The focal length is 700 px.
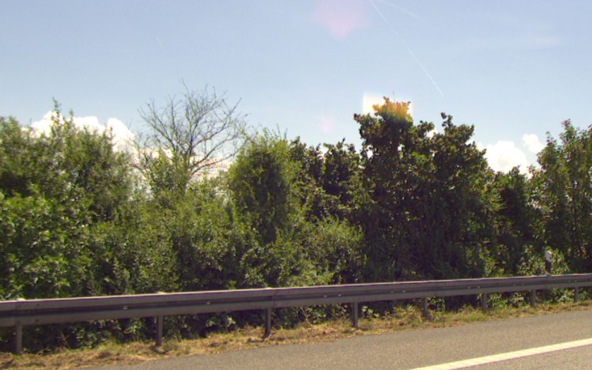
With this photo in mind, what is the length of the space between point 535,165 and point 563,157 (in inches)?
37.5

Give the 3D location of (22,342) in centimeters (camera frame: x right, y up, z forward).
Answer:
(-428, -238, 1093)

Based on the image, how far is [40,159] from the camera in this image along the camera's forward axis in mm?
12657

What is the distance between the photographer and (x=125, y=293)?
11.6m

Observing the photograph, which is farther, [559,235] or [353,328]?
[559,235]

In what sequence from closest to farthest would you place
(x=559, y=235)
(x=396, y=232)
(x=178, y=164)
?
(x=178, y=164) < (x=396, y=232) < (x=559, y=235)

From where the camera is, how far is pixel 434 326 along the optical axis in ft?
39.6

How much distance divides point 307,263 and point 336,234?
1.46 metres

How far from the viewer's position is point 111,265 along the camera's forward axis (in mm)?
12332

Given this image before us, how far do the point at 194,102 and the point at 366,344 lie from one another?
25.7 ft

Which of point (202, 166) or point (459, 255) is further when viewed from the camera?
point (459, 255)

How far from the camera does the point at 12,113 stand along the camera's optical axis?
41.3 feet

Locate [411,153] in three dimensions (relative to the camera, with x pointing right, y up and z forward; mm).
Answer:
(3153, 800, 19058)

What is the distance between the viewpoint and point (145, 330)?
11653 millimetres

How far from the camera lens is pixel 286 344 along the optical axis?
32.7 feet

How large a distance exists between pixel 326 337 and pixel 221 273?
3.62 metres

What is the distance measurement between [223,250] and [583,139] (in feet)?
49.5

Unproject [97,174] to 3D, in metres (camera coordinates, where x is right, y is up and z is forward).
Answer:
(-3.68, 0.17, 13.16)

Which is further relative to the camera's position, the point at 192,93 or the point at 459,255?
the point at 459,255

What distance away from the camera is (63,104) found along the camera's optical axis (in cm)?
1296

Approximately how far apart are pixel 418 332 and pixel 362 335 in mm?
1001

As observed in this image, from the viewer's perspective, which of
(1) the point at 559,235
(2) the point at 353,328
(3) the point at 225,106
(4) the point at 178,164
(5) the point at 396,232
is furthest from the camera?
(1) the point at 559,235

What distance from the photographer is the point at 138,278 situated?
12.2 meters
